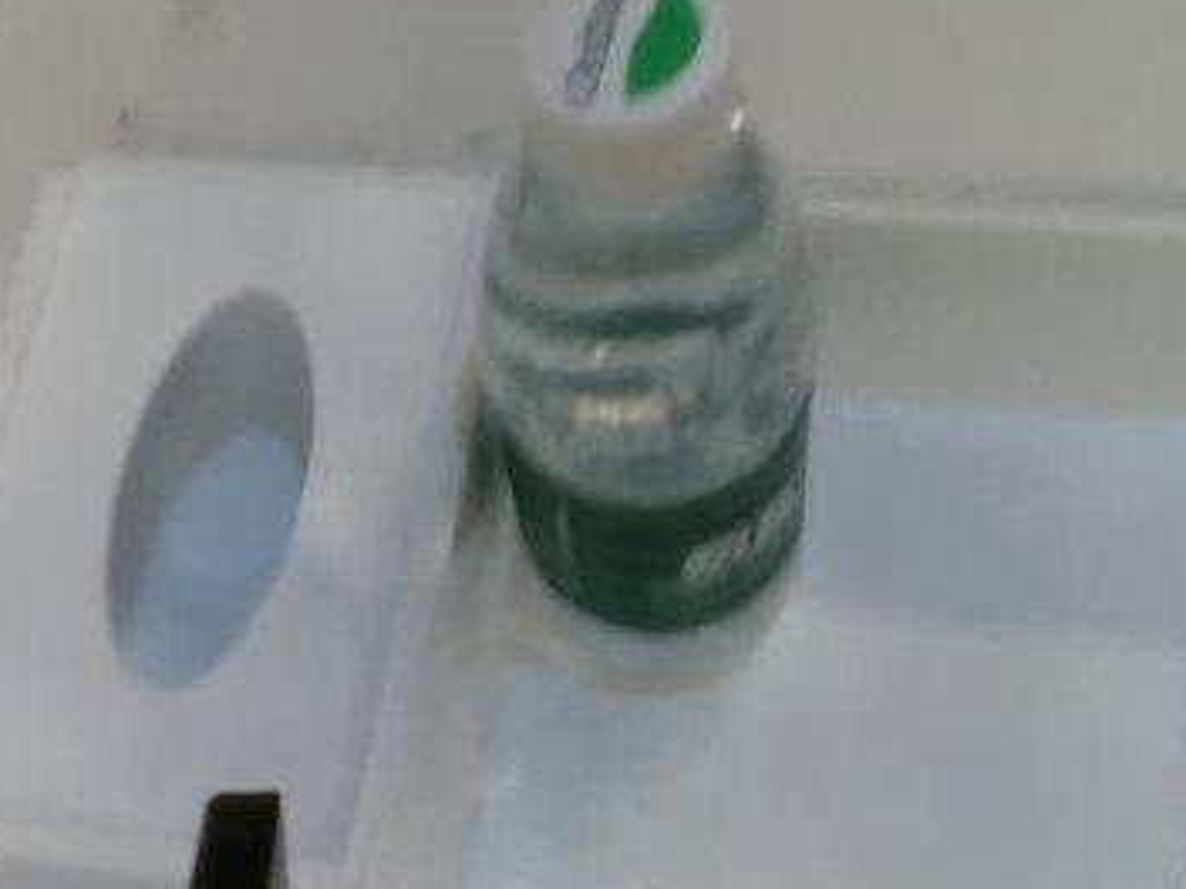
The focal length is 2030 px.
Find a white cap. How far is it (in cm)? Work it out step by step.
Location: (635, 106)
Opposite edges: (527, 84), (736, 84)
Size in pixels = 736 - 527 = 209 px
True size ≈ 3.0 cm
Distance = focal length · true size / size in pixels = 2030 · 3.0 / 209 = 29.1 cm
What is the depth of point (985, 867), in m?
0.425
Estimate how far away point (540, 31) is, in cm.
30.4
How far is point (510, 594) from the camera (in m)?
0.464
